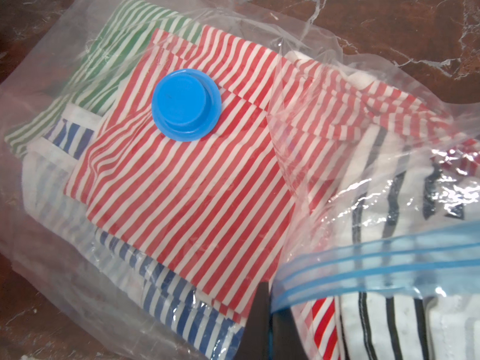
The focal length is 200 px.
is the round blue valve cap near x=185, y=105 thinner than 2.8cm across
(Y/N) N
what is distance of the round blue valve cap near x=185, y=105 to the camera 0.141m or so.
